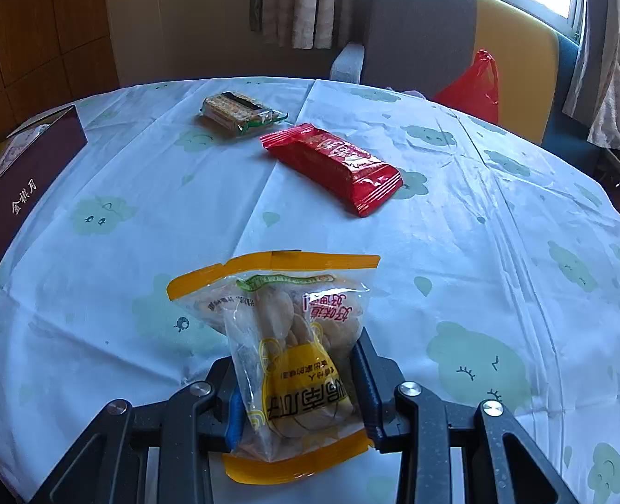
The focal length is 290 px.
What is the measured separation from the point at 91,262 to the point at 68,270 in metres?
0.021

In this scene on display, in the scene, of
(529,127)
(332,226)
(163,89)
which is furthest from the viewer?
(529,127)

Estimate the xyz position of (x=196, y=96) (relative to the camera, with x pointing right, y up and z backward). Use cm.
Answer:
(-15.6, 21.7, -33.0)

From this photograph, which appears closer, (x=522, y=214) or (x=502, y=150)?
(x=522, y=214)

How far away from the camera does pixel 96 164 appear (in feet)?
0.724

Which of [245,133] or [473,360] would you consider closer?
[473,360]

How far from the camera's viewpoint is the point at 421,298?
0.145 m

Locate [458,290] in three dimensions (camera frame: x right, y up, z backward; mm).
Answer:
(87, -22, -150)

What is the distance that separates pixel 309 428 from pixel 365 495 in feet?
0.141

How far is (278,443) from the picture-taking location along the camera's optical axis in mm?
80

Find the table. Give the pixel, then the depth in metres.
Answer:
[495,237], 0.184 metres

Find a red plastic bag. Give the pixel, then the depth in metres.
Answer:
(472, 88), 0.490 metres

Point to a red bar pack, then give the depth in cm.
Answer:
(333, 167), 20.2 cm

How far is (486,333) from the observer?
0.131m

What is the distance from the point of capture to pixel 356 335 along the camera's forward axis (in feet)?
0.324

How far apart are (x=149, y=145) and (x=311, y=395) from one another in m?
0.278

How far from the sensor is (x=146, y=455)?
0.195 feet

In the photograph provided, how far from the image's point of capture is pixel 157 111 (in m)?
0.300

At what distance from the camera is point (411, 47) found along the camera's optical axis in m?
0.738

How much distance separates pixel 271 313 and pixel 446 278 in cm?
11.5

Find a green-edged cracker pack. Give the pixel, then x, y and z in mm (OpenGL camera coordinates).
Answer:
(235, 114), at (-74, 138, -254)
